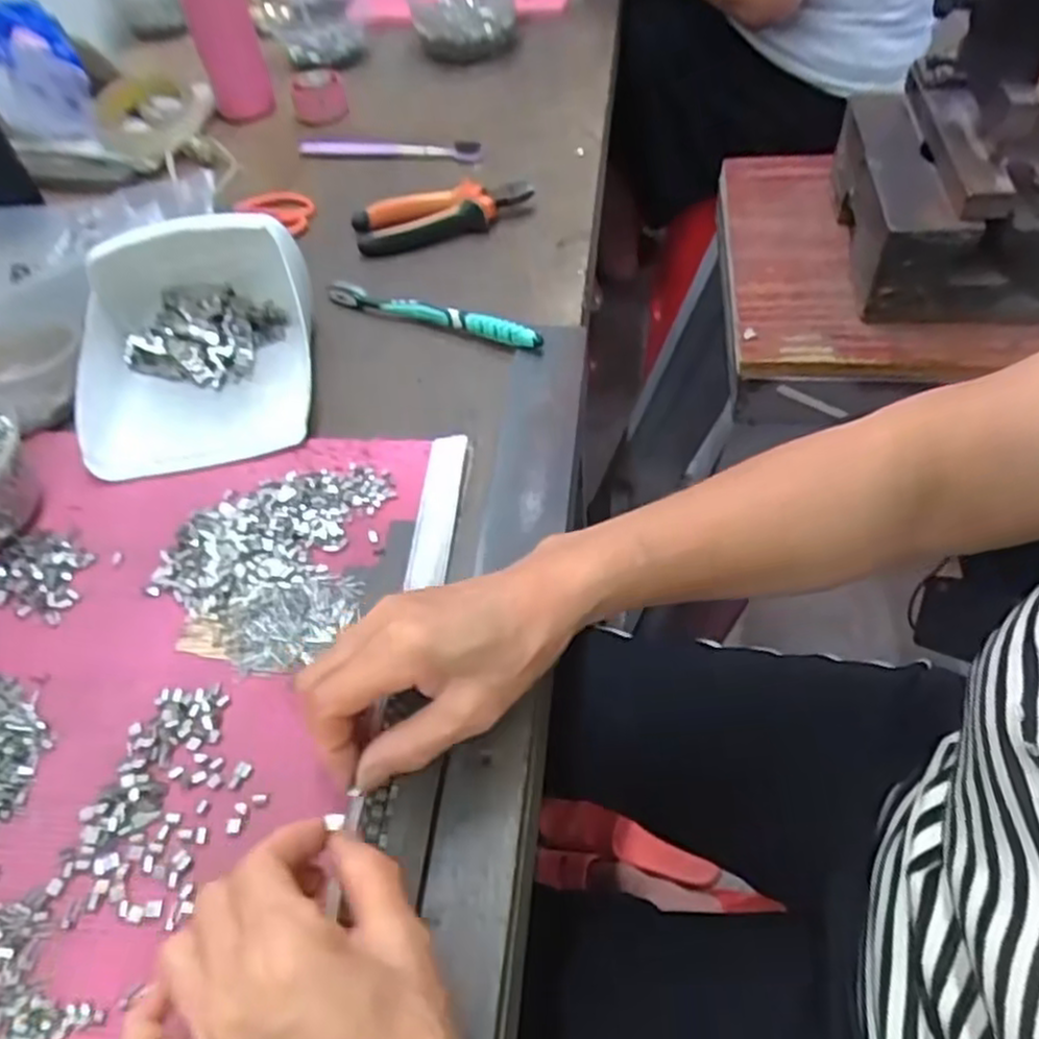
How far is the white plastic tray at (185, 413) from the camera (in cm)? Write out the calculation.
Edge pixels: (188, 216), (188, 472)
Physical size ≈ 17.1 cm
Size in the image = 472 − 216 = 256 px
Focal length ≈ 780 px
Distance = focal length × physical size / size in the image = 780 × 17.1 / 256 = 52.1 cm
